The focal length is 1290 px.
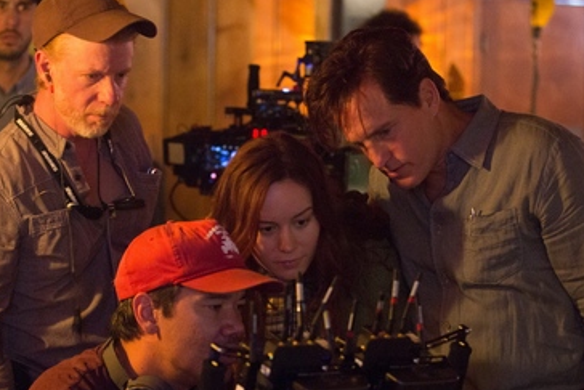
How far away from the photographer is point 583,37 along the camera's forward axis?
7.54 metres

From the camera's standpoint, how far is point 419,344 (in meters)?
2.02

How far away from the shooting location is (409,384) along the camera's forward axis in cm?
191

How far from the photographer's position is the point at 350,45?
2.48 meters

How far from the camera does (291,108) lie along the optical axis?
3751 millimetres

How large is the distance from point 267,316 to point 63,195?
1.76ft

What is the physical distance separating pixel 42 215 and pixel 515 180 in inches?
38.7

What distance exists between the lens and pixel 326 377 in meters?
1.88

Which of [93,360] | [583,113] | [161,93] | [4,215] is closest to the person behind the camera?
[93,360]

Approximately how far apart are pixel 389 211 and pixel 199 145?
51.8 inches

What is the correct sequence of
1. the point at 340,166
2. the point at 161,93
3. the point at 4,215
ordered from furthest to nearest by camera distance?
the point at 161,93
the point at 340,166
the point at 4,215

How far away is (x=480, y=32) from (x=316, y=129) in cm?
472

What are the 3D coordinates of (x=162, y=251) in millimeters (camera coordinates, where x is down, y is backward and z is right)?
(98, -2241, -224)

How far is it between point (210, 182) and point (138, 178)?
3.23 feet

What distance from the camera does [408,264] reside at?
2694mm

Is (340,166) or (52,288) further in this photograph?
(340,166)

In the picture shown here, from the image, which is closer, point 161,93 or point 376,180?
point 376,180

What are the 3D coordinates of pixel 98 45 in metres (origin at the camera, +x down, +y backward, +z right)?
(-0.31, -2.69, -0.40)

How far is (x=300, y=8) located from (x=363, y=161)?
2.92 m

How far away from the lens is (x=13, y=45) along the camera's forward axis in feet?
13.2

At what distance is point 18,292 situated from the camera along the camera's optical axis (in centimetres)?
274

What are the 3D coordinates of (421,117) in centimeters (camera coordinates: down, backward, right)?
(-15, -248, 25)

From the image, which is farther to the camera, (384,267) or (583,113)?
(583,113)
